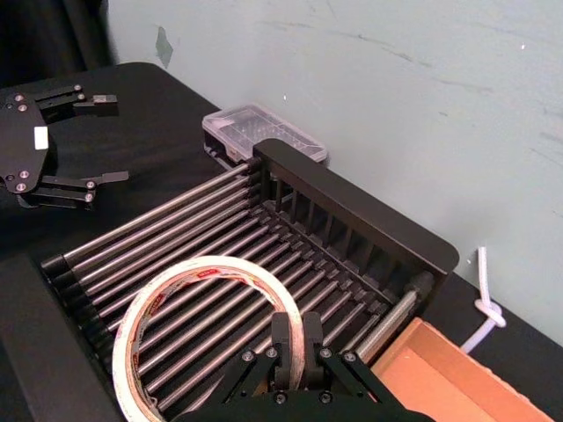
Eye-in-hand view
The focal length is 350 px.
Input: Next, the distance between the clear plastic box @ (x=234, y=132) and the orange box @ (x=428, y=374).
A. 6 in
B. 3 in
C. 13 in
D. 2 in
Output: C
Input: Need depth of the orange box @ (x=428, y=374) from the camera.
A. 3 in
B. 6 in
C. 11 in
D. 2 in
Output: C
